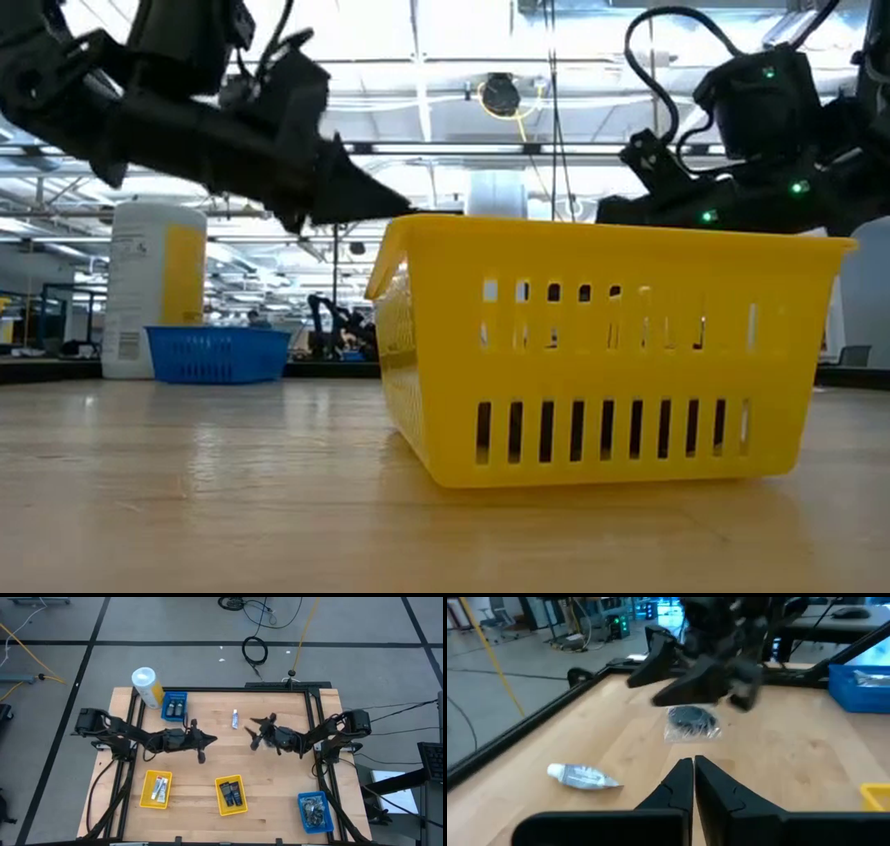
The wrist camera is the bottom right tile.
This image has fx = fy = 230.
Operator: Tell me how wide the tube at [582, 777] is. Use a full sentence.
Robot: The true width of the tube at [582, 777] is 1.2 inches.
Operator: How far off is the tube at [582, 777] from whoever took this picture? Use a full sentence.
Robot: The tube at [582, 777] sits 10.8 inches from the camera.
